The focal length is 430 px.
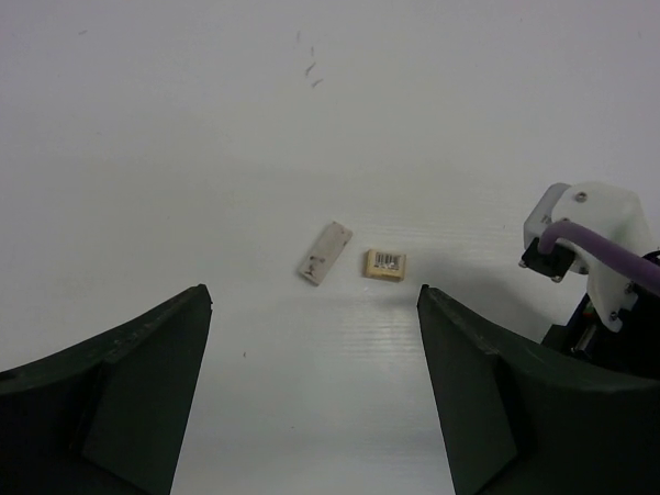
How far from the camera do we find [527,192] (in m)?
0.400

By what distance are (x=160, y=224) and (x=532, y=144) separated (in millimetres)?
353

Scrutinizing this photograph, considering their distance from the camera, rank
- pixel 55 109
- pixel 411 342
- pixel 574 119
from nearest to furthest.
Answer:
pixel 411 342, pixel 55 109, pixel 574 119

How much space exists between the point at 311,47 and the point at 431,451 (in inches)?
15.03

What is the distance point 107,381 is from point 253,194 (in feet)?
1.003

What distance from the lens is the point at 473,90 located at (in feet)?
1.396

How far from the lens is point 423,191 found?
0.392m

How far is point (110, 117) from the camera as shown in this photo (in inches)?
15.27

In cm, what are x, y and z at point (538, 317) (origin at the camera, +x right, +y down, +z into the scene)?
(18.1, 6.1, 37.0)

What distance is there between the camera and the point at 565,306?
375mm

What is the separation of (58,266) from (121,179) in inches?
3.46

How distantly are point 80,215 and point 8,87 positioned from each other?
148mm

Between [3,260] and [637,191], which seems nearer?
[3,260]

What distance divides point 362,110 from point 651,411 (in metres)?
0.393

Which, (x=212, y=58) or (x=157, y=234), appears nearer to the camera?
(x=157, y=234)

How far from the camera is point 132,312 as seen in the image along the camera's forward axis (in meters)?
0.345

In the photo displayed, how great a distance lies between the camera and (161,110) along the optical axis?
0.394m

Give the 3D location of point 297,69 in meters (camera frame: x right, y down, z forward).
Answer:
(-0.032, -0.173, 0.416)

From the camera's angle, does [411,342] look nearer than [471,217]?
Yes

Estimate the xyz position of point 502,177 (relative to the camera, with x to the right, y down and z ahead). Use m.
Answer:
(0.162, -0.066, 0.402)

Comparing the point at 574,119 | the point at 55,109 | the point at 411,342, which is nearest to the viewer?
the point at 411,342

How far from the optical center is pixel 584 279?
382 millimetres

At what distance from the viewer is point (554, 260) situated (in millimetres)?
230
